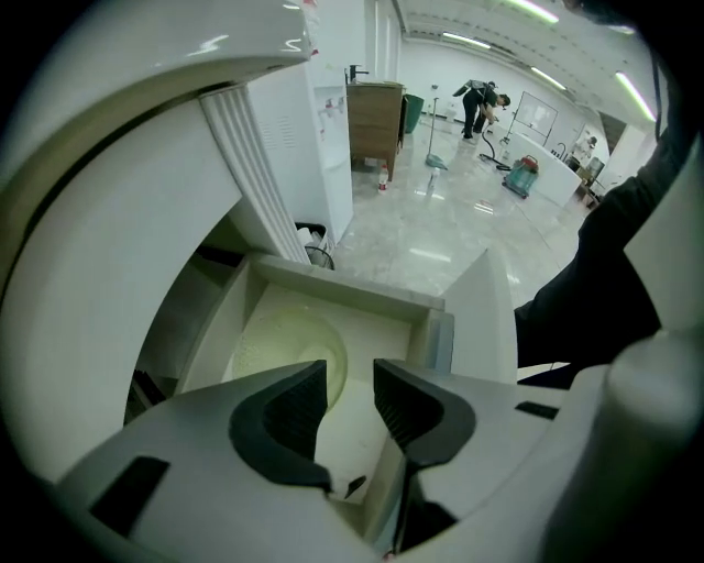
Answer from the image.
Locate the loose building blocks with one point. not in frame
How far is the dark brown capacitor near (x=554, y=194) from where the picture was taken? no dark brown capacitor in this image
